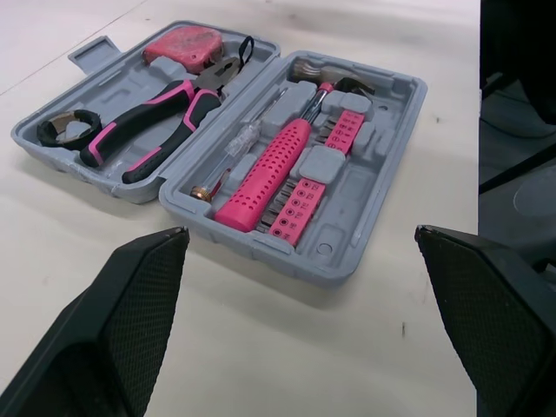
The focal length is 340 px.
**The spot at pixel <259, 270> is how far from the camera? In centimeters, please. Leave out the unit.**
18.5

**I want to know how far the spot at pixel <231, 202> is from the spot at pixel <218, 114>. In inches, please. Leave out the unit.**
3.3

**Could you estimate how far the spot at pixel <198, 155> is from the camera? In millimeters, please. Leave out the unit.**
212

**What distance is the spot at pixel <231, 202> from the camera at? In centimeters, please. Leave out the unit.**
19.1

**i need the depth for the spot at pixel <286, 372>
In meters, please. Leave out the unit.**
0.153

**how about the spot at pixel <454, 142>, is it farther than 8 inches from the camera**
yes

